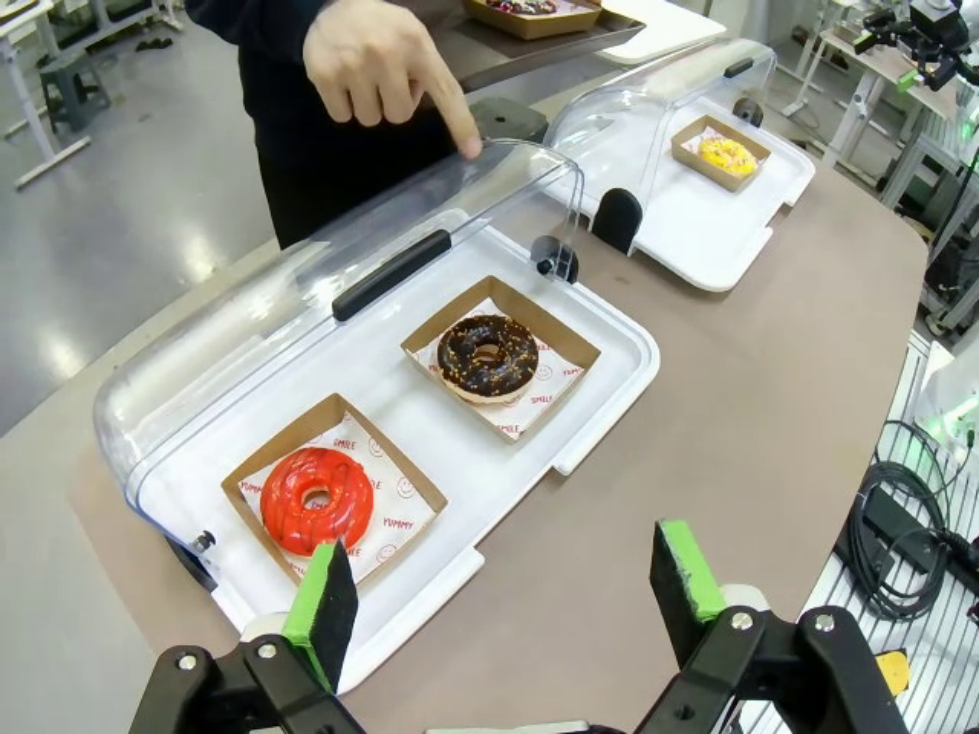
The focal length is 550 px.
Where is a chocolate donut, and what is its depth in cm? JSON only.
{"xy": [487, 352], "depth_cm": 50.7}
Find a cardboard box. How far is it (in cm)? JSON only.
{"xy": [731, 182], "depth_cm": 71.5}
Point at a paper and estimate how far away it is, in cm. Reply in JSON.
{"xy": [400, 516], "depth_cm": 44.1}
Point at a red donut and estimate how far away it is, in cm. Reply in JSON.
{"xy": [297, 526], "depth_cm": 39.5}
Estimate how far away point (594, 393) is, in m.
0.518
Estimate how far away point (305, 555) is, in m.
0.391
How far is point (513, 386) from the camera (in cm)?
48.8
